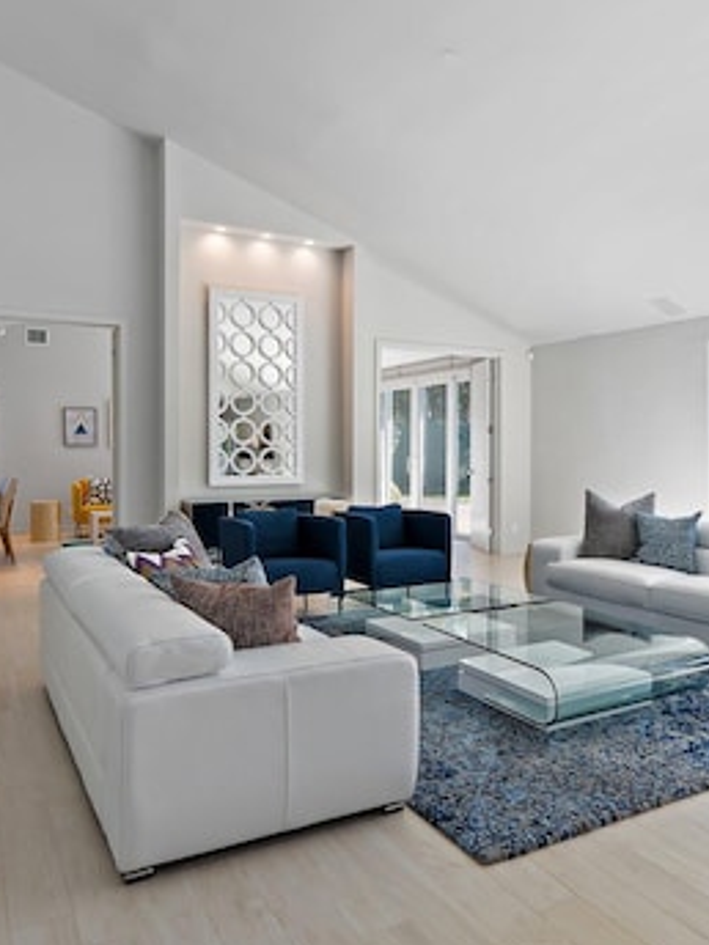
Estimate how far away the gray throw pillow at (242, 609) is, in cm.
256.2
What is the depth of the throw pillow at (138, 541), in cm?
378.9
